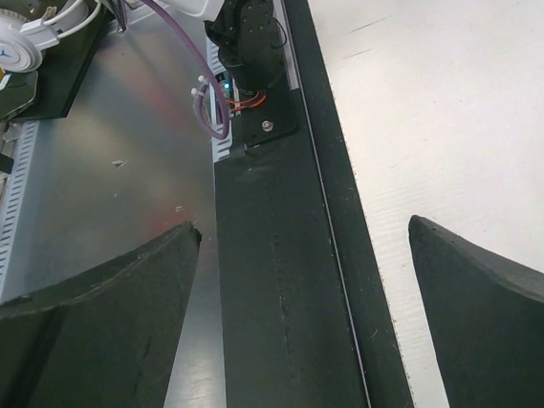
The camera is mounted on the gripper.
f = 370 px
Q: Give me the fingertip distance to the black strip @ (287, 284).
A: Looks like 0.232m.
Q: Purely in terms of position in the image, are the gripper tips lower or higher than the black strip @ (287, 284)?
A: In the image, the gripper tips appear higher than the black strip @ (287, 284).
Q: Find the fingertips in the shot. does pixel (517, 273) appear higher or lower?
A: Pixel (517, 273) is lower in the shot.
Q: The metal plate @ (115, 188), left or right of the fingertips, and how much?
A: Probably 0.260m left.
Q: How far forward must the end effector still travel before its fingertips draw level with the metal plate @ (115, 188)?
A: That'd be 0.234m.
